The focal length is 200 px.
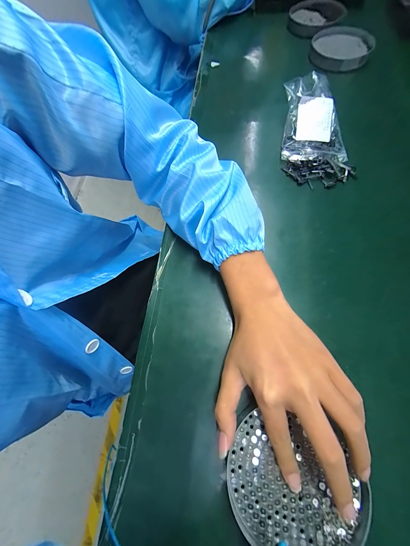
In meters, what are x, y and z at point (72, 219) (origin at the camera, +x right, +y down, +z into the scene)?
(-0.138, -0.055, 0.209)

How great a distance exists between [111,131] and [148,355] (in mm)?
234

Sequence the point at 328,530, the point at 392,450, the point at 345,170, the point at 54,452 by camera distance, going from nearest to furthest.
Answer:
the point at 328,530 → the point at 392,450 → the point at 345,170 → the point at 54,452

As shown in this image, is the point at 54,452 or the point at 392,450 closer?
the point at 392,450

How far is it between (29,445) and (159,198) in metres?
1.180

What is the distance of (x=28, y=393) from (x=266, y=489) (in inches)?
9.72

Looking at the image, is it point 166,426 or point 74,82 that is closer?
point 74,82

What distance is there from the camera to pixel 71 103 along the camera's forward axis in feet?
0.568

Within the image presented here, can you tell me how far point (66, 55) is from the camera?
163 millimetres

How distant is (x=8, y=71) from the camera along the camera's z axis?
142mm

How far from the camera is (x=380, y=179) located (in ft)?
1.066

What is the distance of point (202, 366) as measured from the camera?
0.724 ft

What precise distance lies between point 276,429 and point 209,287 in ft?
0.498

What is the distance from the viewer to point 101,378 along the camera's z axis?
32.8 cm

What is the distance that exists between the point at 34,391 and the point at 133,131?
29.2cm

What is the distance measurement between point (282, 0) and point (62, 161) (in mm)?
669

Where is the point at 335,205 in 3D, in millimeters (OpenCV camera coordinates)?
(191, -99, 295)

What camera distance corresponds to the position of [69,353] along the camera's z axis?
0.852 ft

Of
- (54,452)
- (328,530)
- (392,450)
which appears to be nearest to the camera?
(328,530)

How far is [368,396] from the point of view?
8.19 inches

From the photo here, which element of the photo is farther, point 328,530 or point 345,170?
point 345,170

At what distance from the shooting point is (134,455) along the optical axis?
0.196m

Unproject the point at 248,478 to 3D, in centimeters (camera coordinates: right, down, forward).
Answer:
(3.8, 18.1, 17.7)
